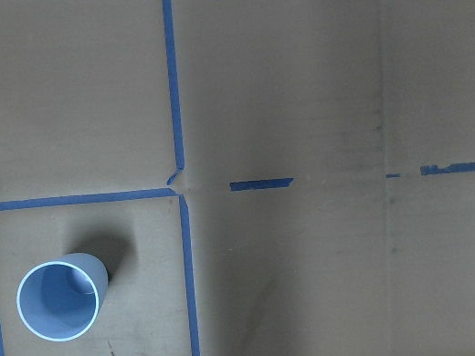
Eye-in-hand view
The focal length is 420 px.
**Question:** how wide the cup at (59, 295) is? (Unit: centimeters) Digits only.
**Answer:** 9.1

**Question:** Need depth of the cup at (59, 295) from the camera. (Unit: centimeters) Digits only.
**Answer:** 48.6

